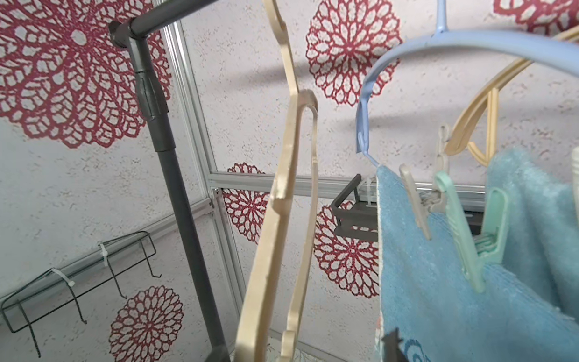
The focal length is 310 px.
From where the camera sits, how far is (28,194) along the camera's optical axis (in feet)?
1.836

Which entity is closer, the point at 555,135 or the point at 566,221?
the point at 566,221

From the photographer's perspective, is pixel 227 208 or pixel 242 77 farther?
pixel 227 208

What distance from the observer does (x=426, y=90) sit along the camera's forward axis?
456mm

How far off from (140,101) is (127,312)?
48.5 cm

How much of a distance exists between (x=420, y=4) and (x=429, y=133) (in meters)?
0.170

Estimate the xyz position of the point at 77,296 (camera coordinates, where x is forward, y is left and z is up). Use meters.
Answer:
(0.604, 0.394, -0.202)

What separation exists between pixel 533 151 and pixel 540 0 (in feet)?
0.554

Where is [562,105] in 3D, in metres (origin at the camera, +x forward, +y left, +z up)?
(0.367, -0.336, 0.086)

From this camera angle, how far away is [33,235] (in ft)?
1.855

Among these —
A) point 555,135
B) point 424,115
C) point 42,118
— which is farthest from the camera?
point 42,118

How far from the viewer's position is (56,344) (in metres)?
0.595

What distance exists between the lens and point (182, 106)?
778 millimetres

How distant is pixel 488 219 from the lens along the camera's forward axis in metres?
0.186

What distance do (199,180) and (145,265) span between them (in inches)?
8.88

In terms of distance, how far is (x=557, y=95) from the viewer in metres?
0.367

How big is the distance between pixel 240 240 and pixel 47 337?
1.397 feet

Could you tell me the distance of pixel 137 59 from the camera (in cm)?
39.4

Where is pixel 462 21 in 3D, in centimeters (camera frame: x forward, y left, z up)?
(40.3, -22.8, 19.6)

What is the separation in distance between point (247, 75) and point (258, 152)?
15.4 cm

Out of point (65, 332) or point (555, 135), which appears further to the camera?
point (65, 332)

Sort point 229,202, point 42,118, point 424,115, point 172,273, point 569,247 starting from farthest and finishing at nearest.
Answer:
point 229,202 > point 172,273 > point 42,118 > point 424,115 > point 569,247

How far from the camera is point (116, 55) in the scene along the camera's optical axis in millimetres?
661
